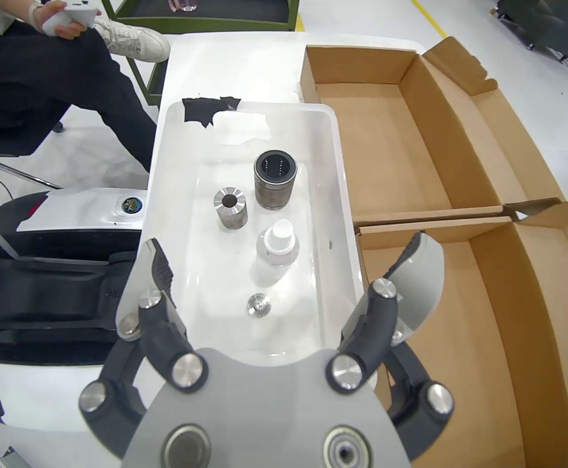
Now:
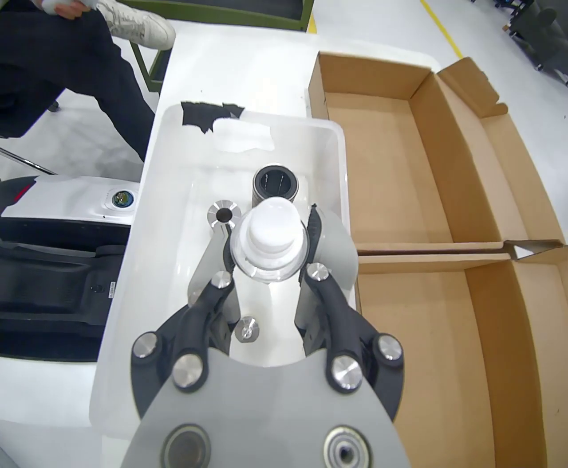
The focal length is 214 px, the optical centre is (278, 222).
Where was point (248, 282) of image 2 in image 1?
[256, 262]
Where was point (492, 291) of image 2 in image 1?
[498, 256]
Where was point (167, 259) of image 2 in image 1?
[179, 248]
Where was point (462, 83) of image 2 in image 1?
[448, 62]
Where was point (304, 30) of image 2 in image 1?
[292, 30]
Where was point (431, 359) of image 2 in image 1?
[444, 327]
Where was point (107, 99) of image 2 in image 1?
[109, 113]
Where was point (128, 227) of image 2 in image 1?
[139, 231]
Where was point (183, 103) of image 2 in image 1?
[183, 100]
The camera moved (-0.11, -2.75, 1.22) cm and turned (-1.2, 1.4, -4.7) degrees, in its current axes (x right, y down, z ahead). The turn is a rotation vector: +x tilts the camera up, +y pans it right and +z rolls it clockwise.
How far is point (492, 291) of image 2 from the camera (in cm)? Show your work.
In image 1: (498, 256)
Lens distortion: too large to triangulate
Depth ~ 25.6 cm
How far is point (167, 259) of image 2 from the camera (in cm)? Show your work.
In image 1: (179, 248)
Lens distortion: small
With the camera's turn undone = (179, 248) rotated by (1.2, -1.4, 4.7) degrees = (171, 235)
Shift in y = 235 - 259 = -24 px
Pixels from centre = 235 - 222 = 13 px
Depth = (focal length * move down - pixels from centre * move ahead) / shift = (214 * (-2.75) - 13 * 1.22) / (-24) = (-588.5 - 15.86) / (-24) = -604.36 / (-24) = 25.2 cm
